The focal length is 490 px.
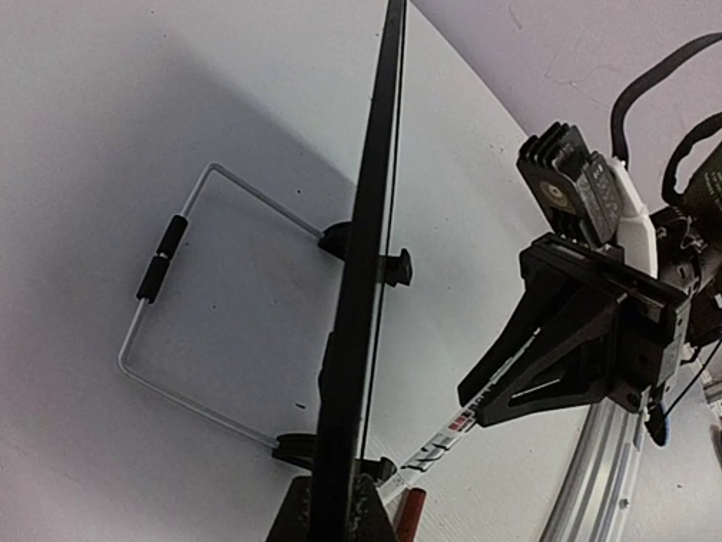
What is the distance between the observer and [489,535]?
318 mm

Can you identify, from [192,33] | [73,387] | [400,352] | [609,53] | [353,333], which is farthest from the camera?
[609,53]

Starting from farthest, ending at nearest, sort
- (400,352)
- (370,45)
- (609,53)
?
(609,53) → (370,45) → (400,352)

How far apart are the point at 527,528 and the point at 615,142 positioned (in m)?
0.307

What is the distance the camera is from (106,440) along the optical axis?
203mm

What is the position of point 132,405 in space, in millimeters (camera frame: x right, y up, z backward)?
(-113, -68, -219)

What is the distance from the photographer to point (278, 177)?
1.173 feet

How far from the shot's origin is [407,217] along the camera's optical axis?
0.430 meters

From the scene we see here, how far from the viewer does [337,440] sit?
7.3 centimetres

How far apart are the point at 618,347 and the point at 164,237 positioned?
253 mm

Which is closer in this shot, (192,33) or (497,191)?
(192,33)

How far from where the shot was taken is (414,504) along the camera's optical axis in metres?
0.287

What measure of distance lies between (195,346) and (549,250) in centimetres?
20.0

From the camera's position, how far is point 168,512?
0.671 feet

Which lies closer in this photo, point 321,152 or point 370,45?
point 321,152

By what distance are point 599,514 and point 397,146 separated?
0.414m

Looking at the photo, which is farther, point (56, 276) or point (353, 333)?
point (56, 276)

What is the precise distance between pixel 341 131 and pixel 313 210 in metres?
0.108

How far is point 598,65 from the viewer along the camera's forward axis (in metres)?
0.663

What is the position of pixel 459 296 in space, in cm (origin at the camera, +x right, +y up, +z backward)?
(8.6, -2.2, -42.2)

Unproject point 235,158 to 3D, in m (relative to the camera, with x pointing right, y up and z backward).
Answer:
(-0.091, 0.081, -0.339)

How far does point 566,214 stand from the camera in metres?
0.199

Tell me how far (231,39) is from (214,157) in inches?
6.06
